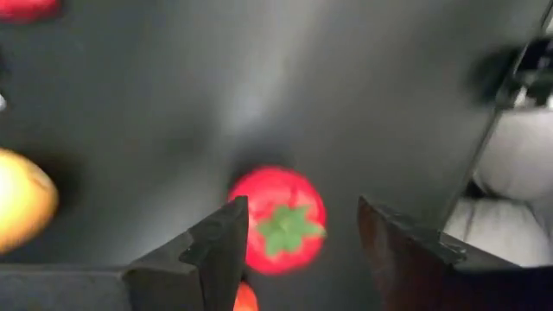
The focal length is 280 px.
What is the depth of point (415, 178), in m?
0.260
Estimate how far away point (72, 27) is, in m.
0.181
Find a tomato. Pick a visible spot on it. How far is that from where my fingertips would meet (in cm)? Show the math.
Where the fingertips would meet: at (304, 206), depth ≈ 11.0 cm
Tomato: at (287, 232), depth ≈ 16.9 cm
Ahead = object depth − fingertip depth = 16.9 − 11.0 = 5.9 cm
Right of the fingertips ≈ -0.5 cm
Down from the fingertips ≈ 2.6 cm
Straight-line distance = √(ahead² + right² + down²) = √(5.9² + (-0.5)² + 2.6²) = 6.5 cm
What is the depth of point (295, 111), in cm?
22.4
